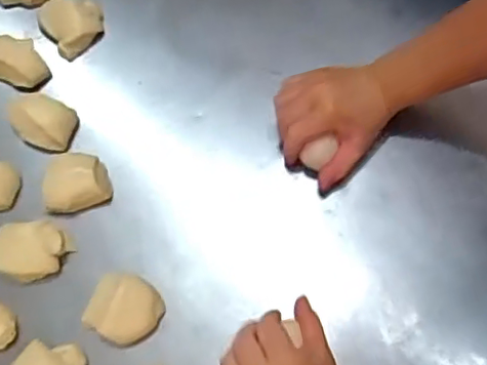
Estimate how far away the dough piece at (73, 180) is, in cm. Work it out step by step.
Edge pixels: (41, 188), (113, 188)
Physical size ≈ 7.1 cm
Apparent size = 113 - 41 = 72 px
Focal length ≈ 600 px
Distance = focal length * physical size / apparent size = 600 * 7.1 / 72 = 59.2 cm
